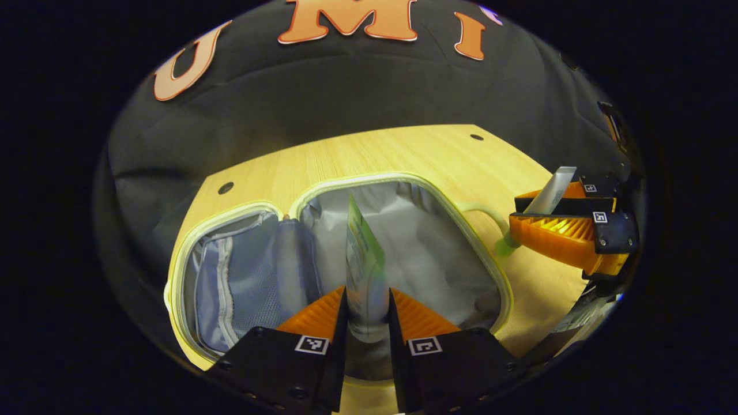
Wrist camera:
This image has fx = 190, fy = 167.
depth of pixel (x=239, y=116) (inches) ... 5.2
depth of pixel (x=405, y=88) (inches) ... 7.0
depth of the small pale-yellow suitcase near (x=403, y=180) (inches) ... 4.3
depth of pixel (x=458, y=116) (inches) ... 9.6
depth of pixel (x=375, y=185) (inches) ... 4.4
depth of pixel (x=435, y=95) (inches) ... 7.8
